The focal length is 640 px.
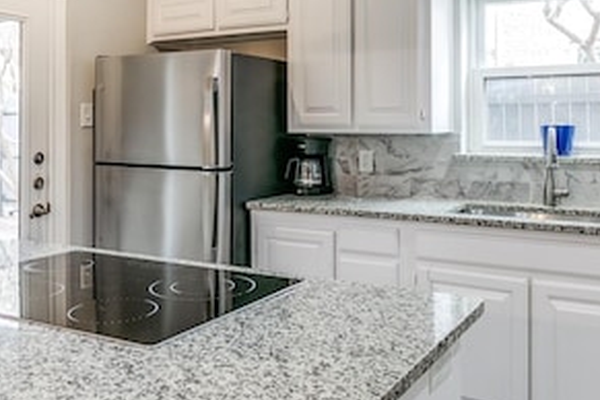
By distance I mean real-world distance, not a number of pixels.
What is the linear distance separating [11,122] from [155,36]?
3.36ft

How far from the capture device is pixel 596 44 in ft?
9.99

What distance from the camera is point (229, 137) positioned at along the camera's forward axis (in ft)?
9.98

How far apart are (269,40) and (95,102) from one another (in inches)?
40.4

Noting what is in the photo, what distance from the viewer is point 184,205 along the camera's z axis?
123 inches

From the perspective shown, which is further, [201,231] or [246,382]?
[201,231]

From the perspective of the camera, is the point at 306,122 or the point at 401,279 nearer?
the point at 401,279

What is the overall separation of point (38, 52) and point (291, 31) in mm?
1305

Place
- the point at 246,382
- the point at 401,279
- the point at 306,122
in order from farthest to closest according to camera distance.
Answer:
the point at 306,122, the point at 401,279, the point at 246,382

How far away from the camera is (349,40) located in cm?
316

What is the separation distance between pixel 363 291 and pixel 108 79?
229 cm

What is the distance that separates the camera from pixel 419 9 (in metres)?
2.96

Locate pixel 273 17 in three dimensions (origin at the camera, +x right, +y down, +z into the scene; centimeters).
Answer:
(-15, -98, 335)

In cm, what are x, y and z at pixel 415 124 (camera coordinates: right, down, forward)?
(55, -37, 304)

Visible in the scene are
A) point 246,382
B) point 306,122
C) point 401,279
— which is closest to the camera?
point 246,382

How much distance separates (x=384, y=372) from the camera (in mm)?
1057

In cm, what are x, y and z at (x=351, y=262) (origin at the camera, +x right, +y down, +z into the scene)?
(23, 27, 293)

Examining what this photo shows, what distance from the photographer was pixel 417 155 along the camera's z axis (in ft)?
11.1

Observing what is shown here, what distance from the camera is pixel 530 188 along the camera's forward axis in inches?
123

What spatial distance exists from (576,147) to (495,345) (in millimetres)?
1087

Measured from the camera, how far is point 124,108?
3.28 metres

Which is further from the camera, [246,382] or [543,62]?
[543,62]

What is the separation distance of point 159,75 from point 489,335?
1928mm
